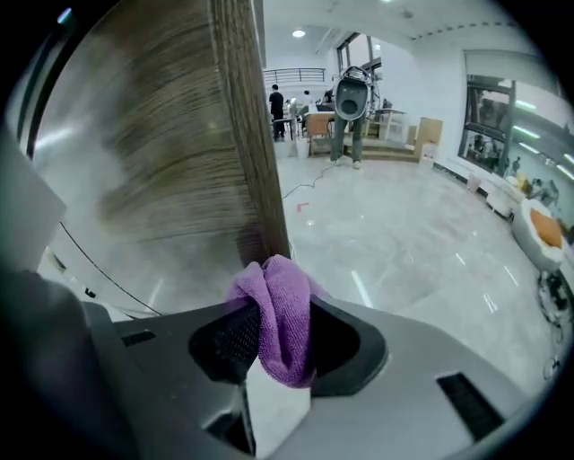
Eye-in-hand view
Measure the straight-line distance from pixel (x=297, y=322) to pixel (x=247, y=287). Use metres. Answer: Approximately 0.043m.
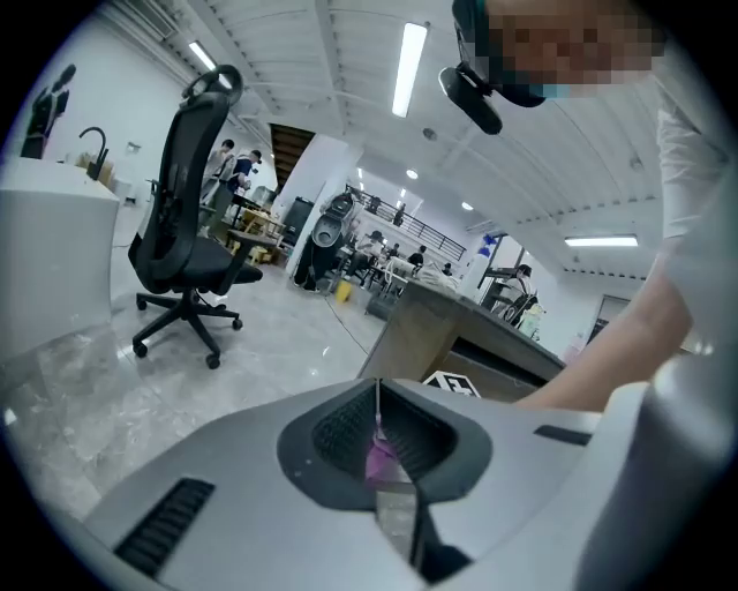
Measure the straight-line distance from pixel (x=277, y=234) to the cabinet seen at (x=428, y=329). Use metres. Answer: Approximately 3.040m.
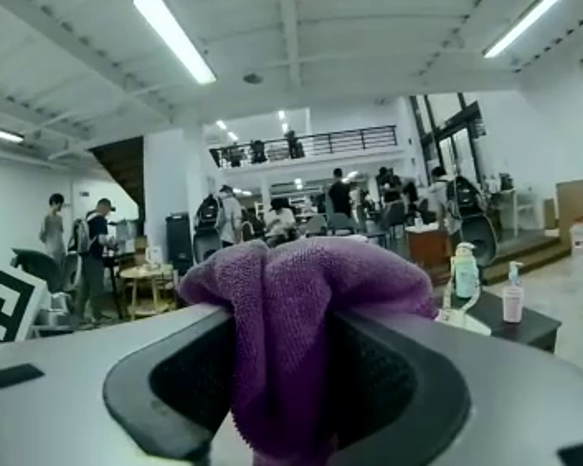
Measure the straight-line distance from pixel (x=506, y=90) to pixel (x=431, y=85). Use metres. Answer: Approximately 1.549m.
